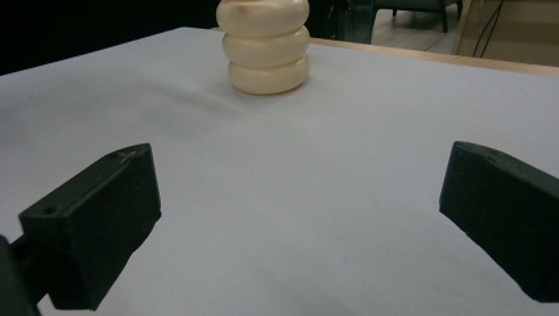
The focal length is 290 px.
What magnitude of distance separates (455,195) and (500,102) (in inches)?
10.35

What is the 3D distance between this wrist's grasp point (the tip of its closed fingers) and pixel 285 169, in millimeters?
111

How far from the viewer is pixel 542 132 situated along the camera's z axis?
231 millimetres

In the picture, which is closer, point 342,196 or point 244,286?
point 244,286

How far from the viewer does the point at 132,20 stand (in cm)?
71.6

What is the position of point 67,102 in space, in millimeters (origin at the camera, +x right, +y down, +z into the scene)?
(-278, -75, 375)

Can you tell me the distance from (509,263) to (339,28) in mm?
1700

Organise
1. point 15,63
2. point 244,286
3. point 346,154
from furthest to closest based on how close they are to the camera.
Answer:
point 15,63 > point 346,154 > point 244,286

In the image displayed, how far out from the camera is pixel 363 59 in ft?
1.340

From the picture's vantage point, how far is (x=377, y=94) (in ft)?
1.035

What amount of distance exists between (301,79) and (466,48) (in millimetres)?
1360

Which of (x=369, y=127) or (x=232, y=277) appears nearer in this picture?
(x=232, y=277)

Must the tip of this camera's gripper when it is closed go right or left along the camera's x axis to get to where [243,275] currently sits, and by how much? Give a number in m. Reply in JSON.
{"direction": "left", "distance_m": 0.028}

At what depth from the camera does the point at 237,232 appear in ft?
0.581

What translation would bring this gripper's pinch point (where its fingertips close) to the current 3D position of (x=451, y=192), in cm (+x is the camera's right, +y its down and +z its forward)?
(4.3, 0.2, -2.6)

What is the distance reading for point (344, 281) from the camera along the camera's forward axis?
0.477ft

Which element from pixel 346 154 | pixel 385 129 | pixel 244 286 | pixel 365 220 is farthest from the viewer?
pixel 385 129

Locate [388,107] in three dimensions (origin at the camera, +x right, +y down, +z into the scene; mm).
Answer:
(111, -52, 289)

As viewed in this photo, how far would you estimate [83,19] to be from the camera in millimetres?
643

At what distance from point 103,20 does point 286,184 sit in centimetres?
71.4

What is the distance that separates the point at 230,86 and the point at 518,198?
344 millimetres

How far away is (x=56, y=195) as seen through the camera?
0.062 metres

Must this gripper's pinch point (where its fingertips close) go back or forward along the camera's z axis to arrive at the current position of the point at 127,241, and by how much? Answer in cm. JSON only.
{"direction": "back", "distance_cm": 3.8}

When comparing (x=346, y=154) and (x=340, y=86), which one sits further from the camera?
(x=340, y=86)

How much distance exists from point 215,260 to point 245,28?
228 mm

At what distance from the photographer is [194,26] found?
84.8cm

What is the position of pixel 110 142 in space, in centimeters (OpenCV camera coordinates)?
(-16.6, -1.6, 28.1)
